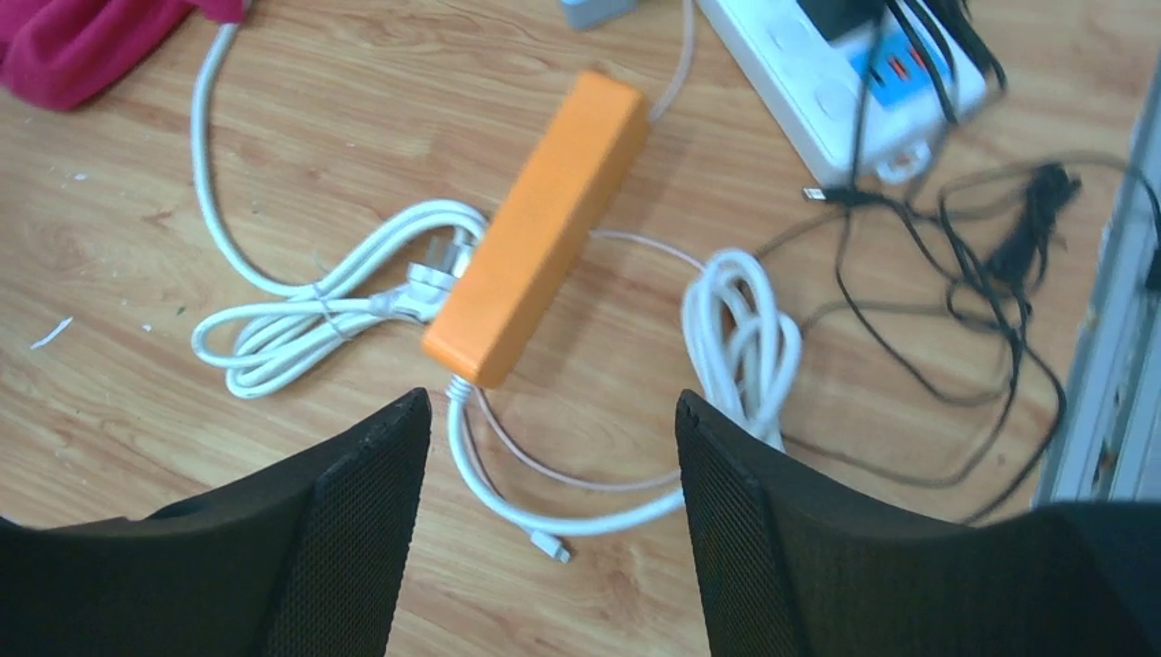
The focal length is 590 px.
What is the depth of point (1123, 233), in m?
0.274
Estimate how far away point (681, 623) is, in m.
0.277
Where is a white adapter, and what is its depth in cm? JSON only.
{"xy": [804, 69], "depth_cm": 28.2}
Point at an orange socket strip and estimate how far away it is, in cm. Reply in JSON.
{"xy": [582, 158], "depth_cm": 27.0}
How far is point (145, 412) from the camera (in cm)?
35.1
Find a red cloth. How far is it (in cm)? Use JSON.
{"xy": [74, 41], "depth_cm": 36.4}
